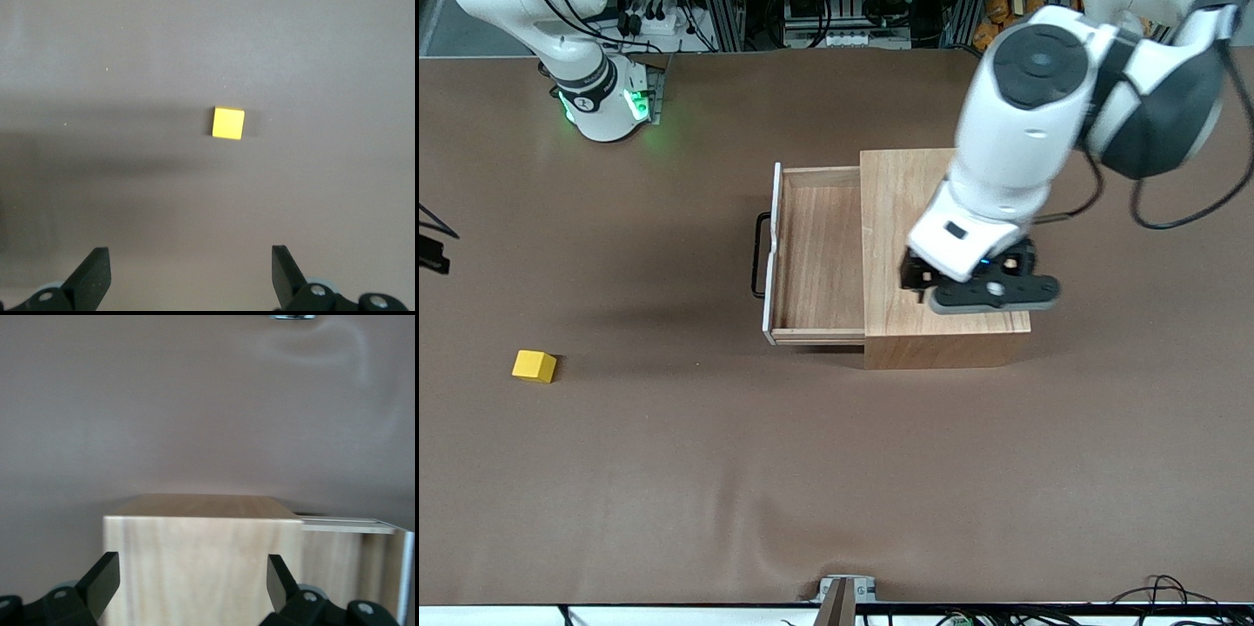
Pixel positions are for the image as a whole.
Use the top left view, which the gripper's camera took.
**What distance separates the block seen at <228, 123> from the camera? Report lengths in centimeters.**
47.0

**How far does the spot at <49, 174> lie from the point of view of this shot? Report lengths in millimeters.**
549

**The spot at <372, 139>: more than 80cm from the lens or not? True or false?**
False.

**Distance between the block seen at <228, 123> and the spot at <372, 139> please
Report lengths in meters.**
0.283

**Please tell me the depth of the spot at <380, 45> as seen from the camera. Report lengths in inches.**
18.6

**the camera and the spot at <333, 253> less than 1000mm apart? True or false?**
True.

